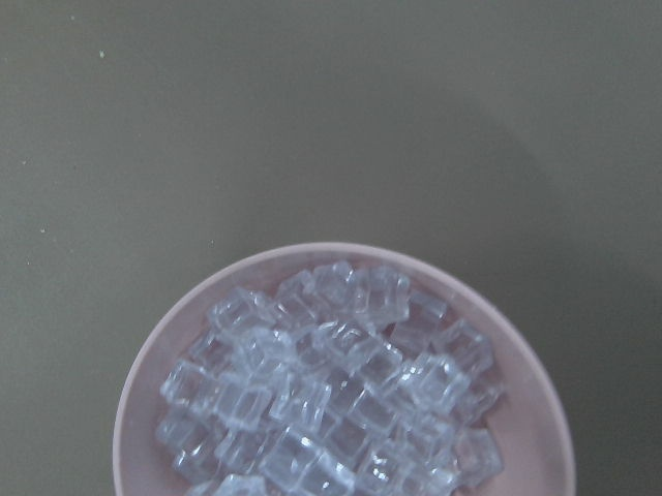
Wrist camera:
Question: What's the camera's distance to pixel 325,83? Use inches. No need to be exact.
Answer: About 12 inches.

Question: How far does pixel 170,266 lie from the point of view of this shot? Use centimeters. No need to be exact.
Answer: Its depth is about 32 centimeters.

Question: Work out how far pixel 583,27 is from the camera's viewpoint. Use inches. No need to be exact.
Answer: 11 inches.

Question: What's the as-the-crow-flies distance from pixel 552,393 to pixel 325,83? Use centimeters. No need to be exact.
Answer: Around 22 centimeters.

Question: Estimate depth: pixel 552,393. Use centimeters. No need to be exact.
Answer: Its depth is about 19 centimeters.

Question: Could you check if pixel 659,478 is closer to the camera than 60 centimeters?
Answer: Yes.

